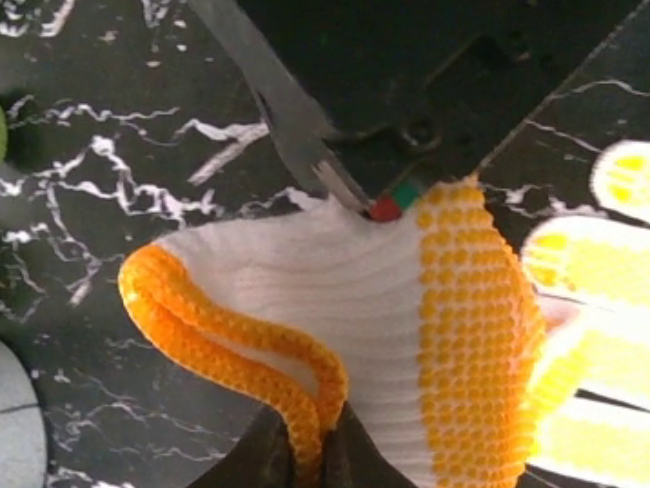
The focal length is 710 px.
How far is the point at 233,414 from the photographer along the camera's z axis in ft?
1.220

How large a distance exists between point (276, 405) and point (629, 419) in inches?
6.64

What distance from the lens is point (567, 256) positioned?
257mm

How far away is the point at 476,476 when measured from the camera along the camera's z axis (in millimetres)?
161

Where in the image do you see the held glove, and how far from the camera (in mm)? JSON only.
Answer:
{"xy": [382, 322], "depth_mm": 151}

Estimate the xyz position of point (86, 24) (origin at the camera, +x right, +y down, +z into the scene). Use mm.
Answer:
(-141, -129, 433)

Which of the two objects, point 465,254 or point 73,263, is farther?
point 73,263

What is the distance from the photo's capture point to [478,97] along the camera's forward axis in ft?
0.343

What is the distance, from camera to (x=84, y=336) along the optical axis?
45.3 centimetres

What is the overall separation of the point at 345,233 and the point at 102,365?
331mm

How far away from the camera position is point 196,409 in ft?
1.277

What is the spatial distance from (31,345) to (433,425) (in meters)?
0.412

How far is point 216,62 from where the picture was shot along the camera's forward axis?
36.8 centimetres

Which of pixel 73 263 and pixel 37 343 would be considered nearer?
pixel 73 263

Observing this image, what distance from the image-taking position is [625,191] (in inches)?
9.63

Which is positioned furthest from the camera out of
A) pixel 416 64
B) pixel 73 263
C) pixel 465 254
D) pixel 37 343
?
pixel 37 343

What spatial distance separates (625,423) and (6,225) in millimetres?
428

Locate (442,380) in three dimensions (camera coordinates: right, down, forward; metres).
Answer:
(0.025, 0.029, 0.152)
